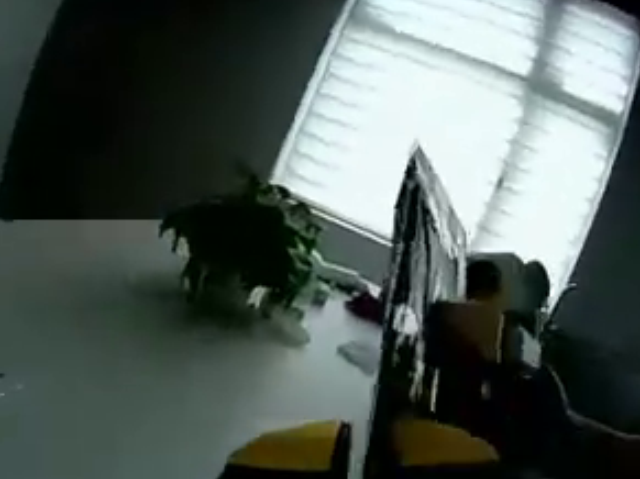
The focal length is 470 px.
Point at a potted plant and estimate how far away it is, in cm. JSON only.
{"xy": [249, 240], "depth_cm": 107.9}
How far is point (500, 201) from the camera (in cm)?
242.0
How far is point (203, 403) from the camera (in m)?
0.71
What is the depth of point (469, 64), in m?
2.47
